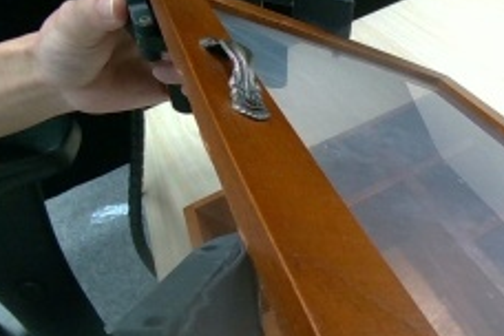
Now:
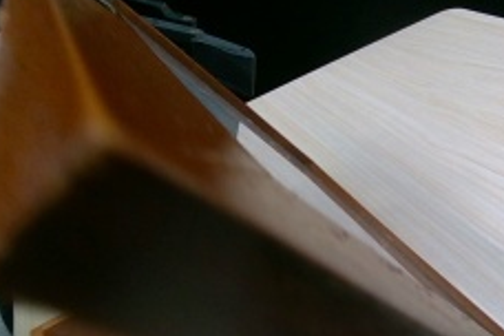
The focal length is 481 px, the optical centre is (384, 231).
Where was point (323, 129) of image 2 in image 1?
[430, 51]
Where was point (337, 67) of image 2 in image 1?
out of view
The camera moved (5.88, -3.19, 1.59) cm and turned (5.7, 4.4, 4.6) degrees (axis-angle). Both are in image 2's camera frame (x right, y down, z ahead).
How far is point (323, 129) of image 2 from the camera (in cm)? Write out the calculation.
Same point in image 1: (430, 51)
Lens distortion: small
Without the rotation = (430, 51) rotated by (-5.7, -4.4, -4.6) degrees = (380, 103)
Disparity in x = 380 - 323 = 57 px
Pixels from centre = 380 - 384 = -4 px
Depth = (focal length * move right - pixels from centre * move ahead) / disparity = (481 * 5.88 - (-4) * 1.59) / 57 = (2828.28 - (-6.36)) / 57 = 2834.64 / 57 = 49.7 cm
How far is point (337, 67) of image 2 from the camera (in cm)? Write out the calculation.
Same point in image 1: out of view, so can't triangulate
Depth by eye ≈ 61.2 cm
